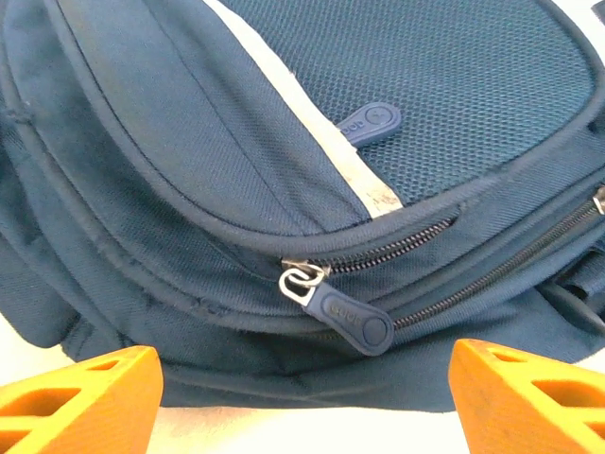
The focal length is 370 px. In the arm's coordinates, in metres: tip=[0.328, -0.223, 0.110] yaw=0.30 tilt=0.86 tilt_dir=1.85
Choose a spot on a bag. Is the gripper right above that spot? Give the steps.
Bag: pixel (295, 196)
Where the gripper would land: (298, 366)
Offset right in the image ≈ -0.002 m
Offset up in the image ≈ 0.046 m
Image right, in the arm's axes = (cos(yaw), sin(yaw)) = (cos(0.30), sin(0.30)) = (0.955, 0.296)
Image up, in the arm's axes = (-sin(yaw), cos(yaw)) = (-0.296, 0.955)
Move = offset right * image right + offset up * image up = -0.002 * (0.955, 0.296) + 0.046 * (-0.296, 0.955) = (-0.016, 0.043) m
Goal = tip + move = (0.328, -0.223) + (-0.016, 0.043) = (0.312, -0.180) m
Length of the move = sqrt((-0.016)^2 + 0.043^2) = 0.046 m
Lined up (within 0.02 m)? 0.046 >= 0.02, so no
